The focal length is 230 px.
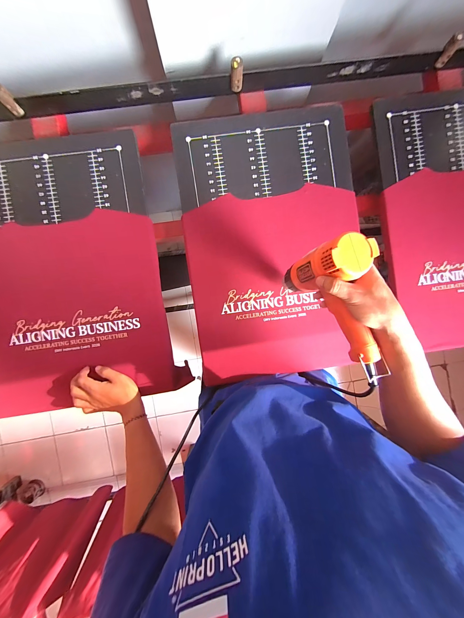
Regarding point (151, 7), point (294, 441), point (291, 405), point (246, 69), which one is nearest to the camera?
point (294, 441)

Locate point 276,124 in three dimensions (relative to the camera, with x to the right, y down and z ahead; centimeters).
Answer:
(10.2, -42.8, 53.6)

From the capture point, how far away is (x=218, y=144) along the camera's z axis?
0.525m

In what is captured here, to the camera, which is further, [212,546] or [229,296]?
[229,296]

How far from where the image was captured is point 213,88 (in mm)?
523

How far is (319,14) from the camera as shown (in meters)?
0.489

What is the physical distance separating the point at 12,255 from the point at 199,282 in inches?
16.76

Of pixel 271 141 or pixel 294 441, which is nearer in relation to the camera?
pixel 294 441

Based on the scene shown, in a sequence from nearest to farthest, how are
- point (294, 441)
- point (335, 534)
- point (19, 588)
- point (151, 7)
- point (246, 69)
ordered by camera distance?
point (335, 534), point (294, 441), point (151, 7), point (246, 69), point (19, 588)

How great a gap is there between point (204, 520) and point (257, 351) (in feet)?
1.095

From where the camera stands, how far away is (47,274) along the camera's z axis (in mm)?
532

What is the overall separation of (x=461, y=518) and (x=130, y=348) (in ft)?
1.778

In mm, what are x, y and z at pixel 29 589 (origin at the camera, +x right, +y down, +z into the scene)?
(-603, 835, 689)

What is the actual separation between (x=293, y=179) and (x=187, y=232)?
0.898 ft

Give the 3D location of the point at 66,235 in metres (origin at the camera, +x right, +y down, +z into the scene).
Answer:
(-0.375, -0.167, 0.524)

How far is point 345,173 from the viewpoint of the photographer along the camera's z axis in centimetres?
54.7

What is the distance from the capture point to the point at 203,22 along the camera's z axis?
1.595 feet

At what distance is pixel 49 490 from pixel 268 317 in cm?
198.9

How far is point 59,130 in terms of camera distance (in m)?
0.543

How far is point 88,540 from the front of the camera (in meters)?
0.790

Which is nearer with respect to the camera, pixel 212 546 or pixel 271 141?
pixel 212 546

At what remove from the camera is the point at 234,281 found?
53.1 cm

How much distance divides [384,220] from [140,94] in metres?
0.627
